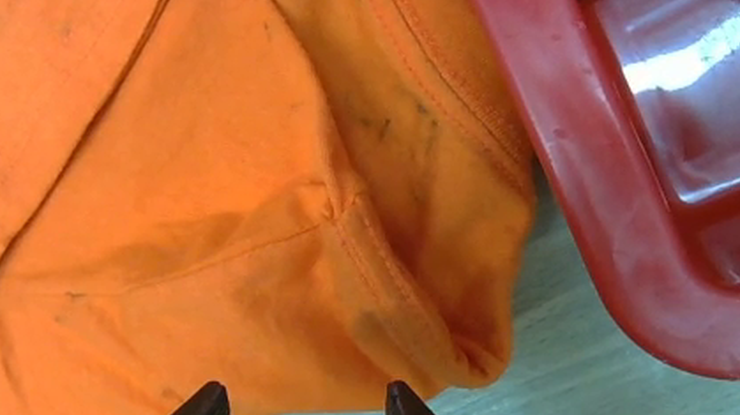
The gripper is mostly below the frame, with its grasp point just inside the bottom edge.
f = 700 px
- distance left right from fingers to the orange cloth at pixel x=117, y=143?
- Left 6.0 centimeters
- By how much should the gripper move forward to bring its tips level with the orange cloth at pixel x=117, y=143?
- 9.8 centimeters
